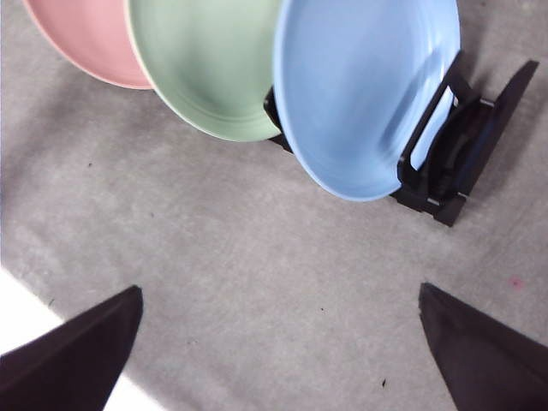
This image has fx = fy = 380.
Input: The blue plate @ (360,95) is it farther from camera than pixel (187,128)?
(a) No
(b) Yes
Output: a
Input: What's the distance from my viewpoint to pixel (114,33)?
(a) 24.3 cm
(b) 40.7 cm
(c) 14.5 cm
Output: b
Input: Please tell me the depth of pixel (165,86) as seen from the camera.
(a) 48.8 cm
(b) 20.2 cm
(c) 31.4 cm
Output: c
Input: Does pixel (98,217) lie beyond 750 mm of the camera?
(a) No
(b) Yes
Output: a
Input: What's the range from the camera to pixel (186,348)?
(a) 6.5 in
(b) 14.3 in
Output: b
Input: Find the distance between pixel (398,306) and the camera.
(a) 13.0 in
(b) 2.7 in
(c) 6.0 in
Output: a
